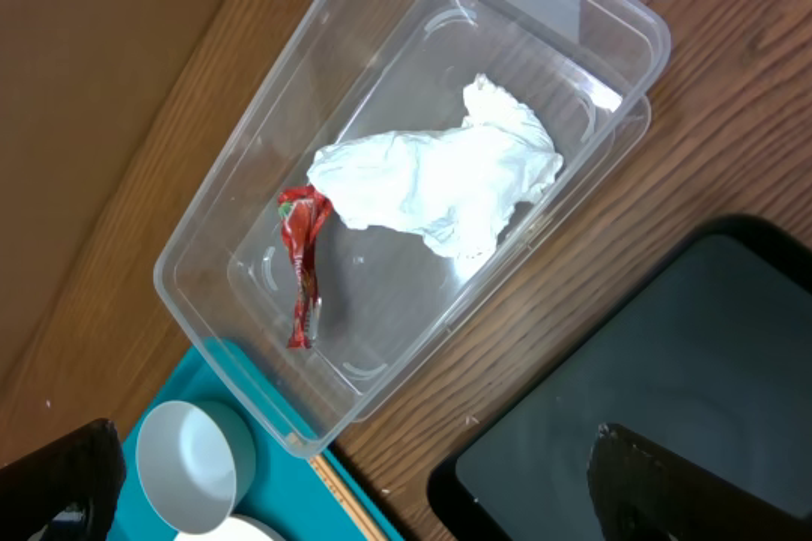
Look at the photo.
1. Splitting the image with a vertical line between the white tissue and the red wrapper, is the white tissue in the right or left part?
right
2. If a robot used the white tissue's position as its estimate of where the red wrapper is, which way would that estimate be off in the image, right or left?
right
